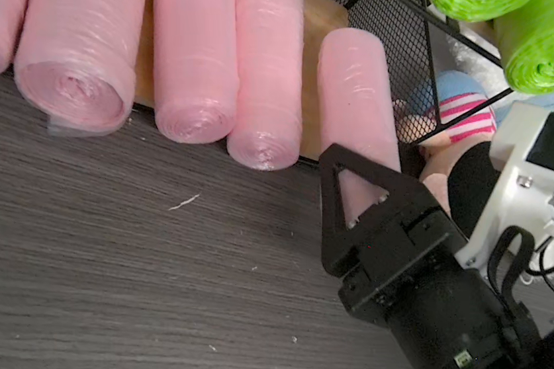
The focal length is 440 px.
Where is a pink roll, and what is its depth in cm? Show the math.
Position in the image: (194, 15)
Edge pixels: (153, 11), (234, 10)
Size in the image = √((234 − 153)² + (11 − 10)²) = 81 px
Actual size ≈ 4.8 cm
Distance = focal length × actual size / size in the image = 440 × 4.8 / 81 = 26.1 cm
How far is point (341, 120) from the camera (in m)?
0.283
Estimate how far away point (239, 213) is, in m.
0.303
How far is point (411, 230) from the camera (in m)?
0.219
